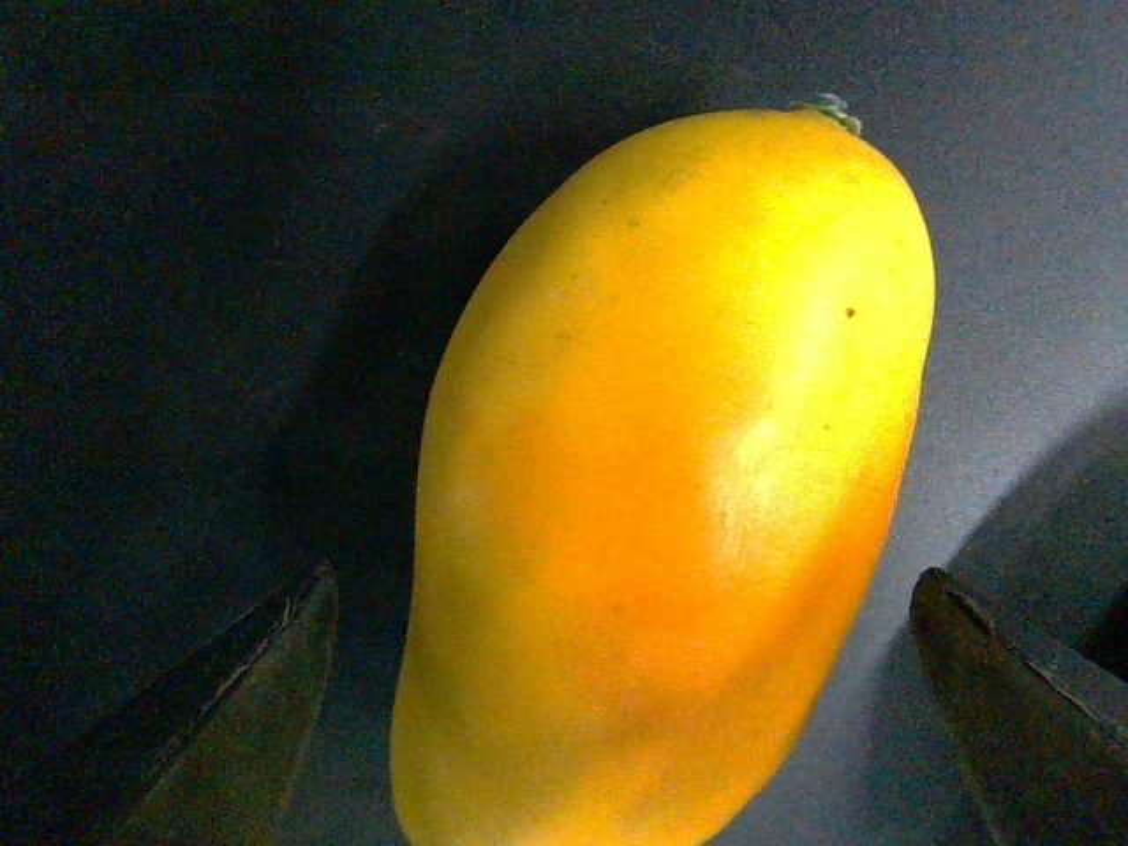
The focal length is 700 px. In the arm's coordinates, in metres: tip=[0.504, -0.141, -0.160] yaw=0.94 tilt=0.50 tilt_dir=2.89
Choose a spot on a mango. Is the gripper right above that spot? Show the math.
Mango: pixel (670, 478)
Where the gripper would land: (619, 588)
Error right in the image ≈ 0.008 m
Error up in the image ≈ 0.019 m
Image right, in the arm's axes = (cos(yaw), sin(yaw)) = (cos(0.94), sin(0.94)) = (0.590, 0.808)
Image up, in the arm's axes = (-sin(yaw), cos(yaw)) = (-0.808, 0.590)
Move = error right · image right + error up · image up = 0.008 · (0.590, 0.808) + 0.019 · (-0.808, 0.590) = (-0.011, 0.018) m
Target = tip + move = (0.504, -0.141) + (-0.011, 0.018) = (0.493, -0.123) m
Length of the move = √((-0.011)² + 0.018²) = 0.021 m
Lined up (within 0.02 m)? 0.021 ≥ 0.02, so no
